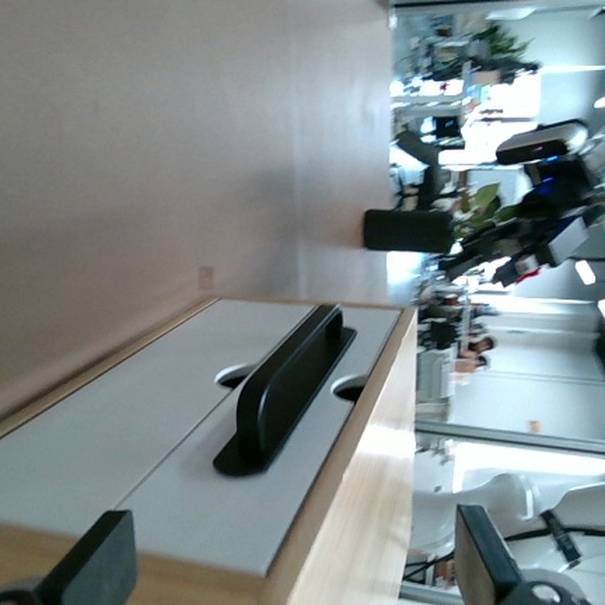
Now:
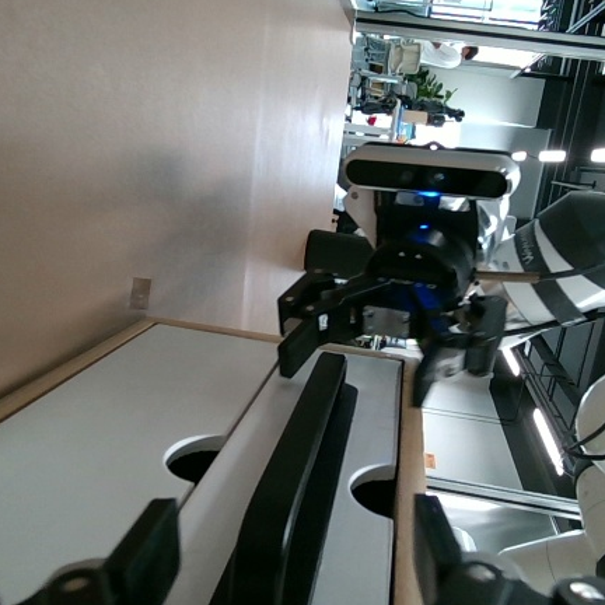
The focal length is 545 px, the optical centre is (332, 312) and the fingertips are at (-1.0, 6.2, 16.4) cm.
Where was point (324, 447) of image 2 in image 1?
[313, 361]
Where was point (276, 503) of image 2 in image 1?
[262, 382]
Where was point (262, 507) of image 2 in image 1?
[254, 384]
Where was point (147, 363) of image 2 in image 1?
[211, 325]
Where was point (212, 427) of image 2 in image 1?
[250, 359]
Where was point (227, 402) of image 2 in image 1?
[263, 344]
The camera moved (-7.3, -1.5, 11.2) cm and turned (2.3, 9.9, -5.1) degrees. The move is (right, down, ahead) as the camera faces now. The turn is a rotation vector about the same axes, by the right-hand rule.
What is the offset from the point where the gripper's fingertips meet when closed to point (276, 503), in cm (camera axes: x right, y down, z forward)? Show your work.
In image 1: (262, 382)
Lens distortion: small
With the camera's turn undone = (262, 382) rotated by (-2.3, -9.9, 5.1) degrees = (155, 396)
Disparity in x = 155 - 276 = -121 px
Pixels from centre = 155 - 332 = -177 px
Depth = (focal length × move right - pixels from centre × move ahead) / disparity = (545 × (-7.3) - (-177) × 11.2) / (-121) = (-3978.5 - (-1982.4)) / (-121) = -1996.1 / (-121) = 16.5 cm
Right of the camera = (x - centre x) × depth / focal length = (276 - 332) × 16.5 / 545 = -1.7 cm
Down from the camera = (y - centre y) × depth / focal length = (503 - 312) × 16.5 / 545 = 5.8 cm
From the fingertips = (right, down, depth) - fingertips = (-1.7, 5.8, 16.5) - (-1.0, 6.2, 16.4) = (-0.7, -0.4, 0.1) cm
Between the fingers? yes
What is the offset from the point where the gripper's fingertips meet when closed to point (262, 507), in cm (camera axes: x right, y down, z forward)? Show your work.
In image 1: (254, 384)
Lens distortion: small
With the camera's turn undone = (254, 384) rotated by (-2.3, -9.9, 5.1) degrees = (146, 398)
Disparity in x = 146 - 262 = -116 px
Pixels from centre = 146 - 332 = -186 px
Depth = (focal length × move right - pixels from centre × move ahead) / disparity = (545 × (-7.3) - (-186) × 11.2) / (-116) = (-3978.5 - (-2083.2)) / (-116) = -1895.3 / (-116) = 16.3 cm
Right of the camera = (x - centre x) × depth / focal length = (262 - 332) × 16.3 / 545 = -2.1 cm
Down from the camera = (y - centre y) × depth / focal length = (507 - 312) × 16.3 / 545 = 5.8 cm
From the fingertips = (right, down, depth) - fingertips = (-2.1, 5.8, 16.3) - (-1.0, 6.2, 16.4) = (-1.1, -0.4, -0.1) cm
Between the fingers? yes
